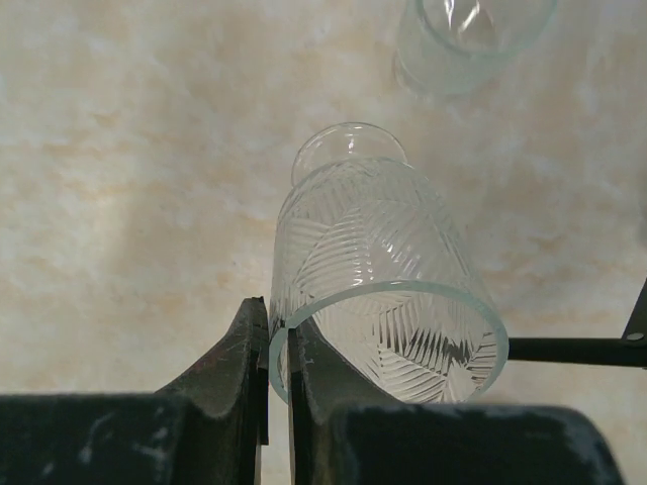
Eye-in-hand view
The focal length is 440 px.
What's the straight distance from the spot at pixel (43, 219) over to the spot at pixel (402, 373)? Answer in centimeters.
31.9 cm
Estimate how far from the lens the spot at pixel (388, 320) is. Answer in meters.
0.159 m
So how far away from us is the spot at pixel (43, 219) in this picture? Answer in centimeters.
33.5 cm
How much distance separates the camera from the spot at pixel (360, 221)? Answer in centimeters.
13.4 cm
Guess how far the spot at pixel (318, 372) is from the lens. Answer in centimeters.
8.4 cm
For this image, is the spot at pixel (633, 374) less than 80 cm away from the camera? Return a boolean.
True
